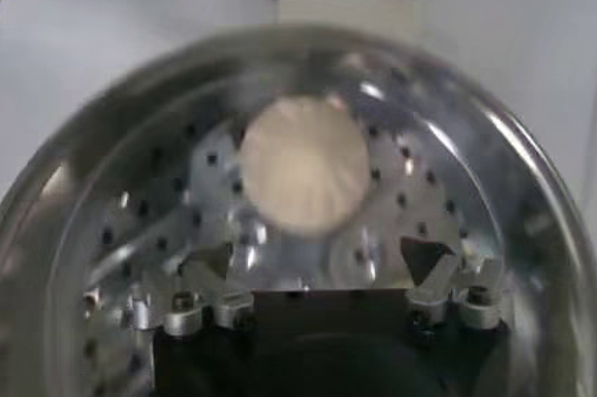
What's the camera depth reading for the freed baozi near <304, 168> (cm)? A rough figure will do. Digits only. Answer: 24
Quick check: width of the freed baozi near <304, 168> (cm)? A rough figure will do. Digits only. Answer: 7
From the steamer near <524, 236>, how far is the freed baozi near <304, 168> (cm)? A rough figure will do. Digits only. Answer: 13
